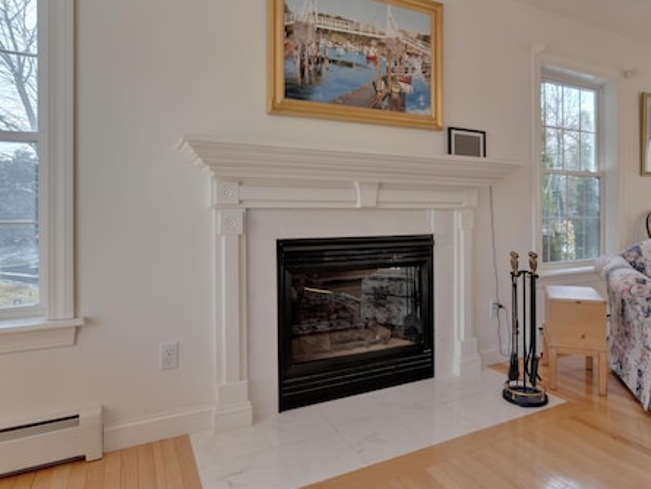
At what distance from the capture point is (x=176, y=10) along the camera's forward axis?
1886 mm

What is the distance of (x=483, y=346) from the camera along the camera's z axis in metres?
2.73

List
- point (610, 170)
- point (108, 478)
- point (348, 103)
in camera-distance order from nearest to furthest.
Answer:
1. point (108, 478)
2. point (348, 103)
3. point (610, 170)

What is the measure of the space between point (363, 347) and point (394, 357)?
0.19 m

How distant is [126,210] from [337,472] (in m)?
1.42

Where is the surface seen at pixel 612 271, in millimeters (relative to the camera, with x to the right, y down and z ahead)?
(1804, 166, 2455)

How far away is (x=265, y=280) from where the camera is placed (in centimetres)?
211

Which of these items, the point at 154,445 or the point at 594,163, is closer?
the point at 154,445

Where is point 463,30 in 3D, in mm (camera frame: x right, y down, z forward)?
(899, -1401, 2521)

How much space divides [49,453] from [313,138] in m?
1.79

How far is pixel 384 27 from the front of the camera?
7.47 ft

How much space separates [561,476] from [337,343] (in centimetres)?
124

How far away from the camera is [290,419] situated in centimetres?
211

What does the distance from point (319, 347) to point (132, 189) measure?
1279mm

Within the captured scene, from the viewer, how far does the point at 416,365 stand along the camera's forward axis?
2.50m

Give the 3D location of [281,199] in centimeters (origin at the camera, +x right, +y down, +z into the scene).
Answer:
(-22, -23, 208)

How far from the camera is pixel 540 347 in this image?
2.94 meters

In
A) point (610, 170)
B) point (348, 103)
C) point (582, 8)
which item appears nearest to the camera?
point (348, 103)

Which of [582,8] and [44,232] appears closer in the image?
[44,232]

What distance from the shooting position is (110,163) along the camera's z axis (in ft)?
6.02

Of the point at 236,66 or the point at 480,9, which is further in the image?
the point at 480,9

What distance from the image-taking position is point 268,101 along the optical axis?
2.06 metres

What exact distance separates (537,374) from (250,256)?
5.82 ft
